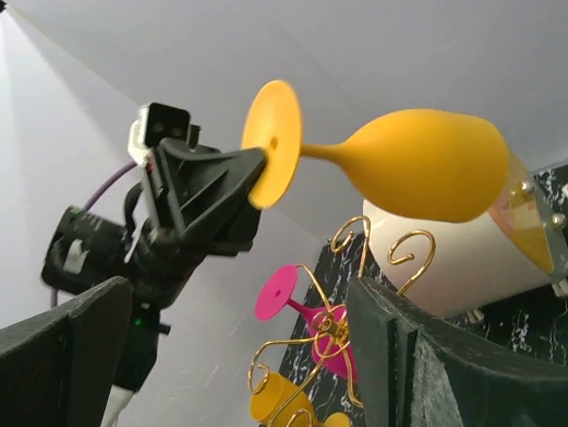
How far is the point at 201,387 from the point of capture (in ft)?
3.045

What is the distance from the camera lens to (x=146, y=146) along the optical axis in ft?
1.197

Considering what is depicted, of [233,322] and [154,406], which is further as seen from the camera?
[233,322]

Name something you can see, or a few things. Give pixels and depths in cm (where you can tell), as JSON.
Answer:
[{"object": "glass", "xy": [424, 166]}, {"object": "rack", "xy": [327, 323], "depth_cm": 40.9}]

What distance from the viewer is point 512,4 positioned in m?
0.618

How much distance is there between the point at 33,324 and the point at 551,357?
2.086ft

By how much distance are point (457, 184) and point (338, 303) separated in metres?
0.736

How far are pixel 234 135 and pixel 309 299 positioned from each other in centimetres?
45.1

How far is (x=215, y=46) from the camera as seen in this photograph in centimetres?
83.5

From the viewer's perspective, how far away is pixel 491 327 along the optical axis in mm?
651

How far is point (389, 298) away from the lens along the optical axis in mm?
117

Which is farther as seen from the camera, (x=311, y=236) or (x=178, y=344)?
(x=311, y=236)

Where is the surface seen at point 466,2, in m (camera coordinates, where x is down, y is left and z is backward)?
(-0.299, -0.258, -0.635)

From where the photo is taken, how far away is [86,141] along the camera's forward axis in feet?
3.048

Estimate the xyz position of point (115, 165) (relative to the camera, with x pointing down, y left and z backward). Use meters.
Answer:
(-0.108, 0.381, -0.952)

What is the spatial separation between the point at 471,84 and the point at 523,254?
0.341 metres

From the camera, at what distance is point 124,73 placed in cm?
97.2

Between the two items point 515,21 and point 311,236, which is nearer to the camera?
point 515,21
